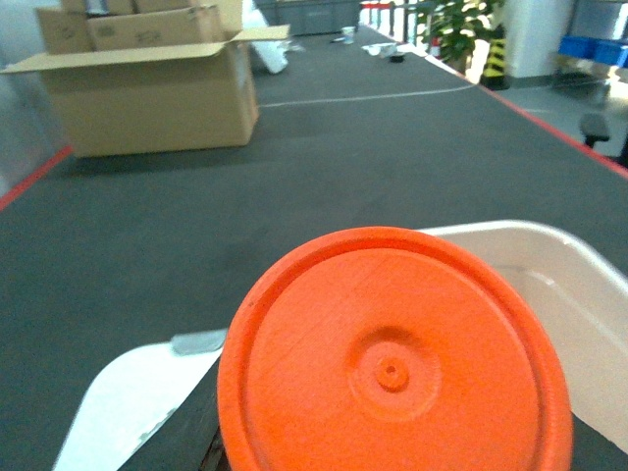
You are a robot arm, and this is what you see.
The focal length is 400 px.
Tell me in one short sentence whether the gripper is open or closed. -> The gripper's jaws are mostly hidden behind the round orange object, so I can't tell for sure whether it is open or closed.
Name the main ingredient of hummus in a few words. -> Chickpeas
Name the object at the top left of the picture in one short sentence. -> It is an open cardboard box.
What depth would a depth sensor at the camera report for pixel (488, 246)? (in mm) -> 381 millimeters from the camera.
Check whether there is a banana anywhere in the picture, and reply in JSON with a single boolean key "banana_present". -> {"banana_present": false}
Depth-wise, pixel (15, 235) or the spot at (392, 364): which comes first? -> The spot at (392, 364) is closer.
